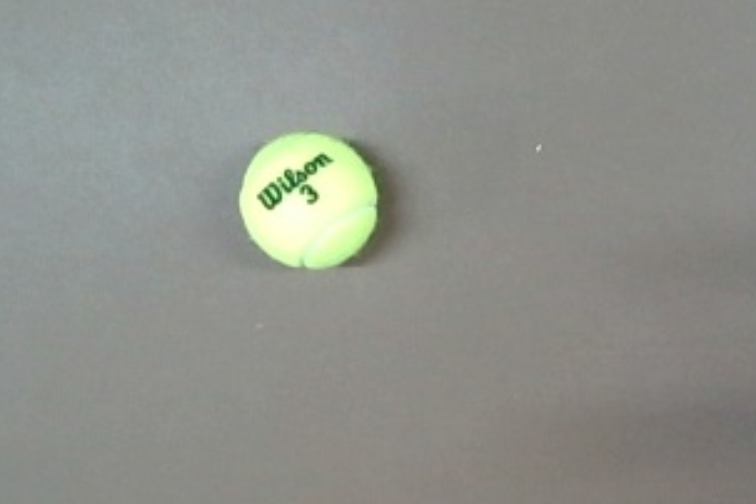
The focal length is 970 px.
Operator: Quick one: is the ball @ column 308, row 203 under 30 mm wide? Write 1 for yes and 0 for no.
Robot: 0
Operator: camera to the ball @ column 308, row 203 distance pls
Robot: Maybe 0.468 m.
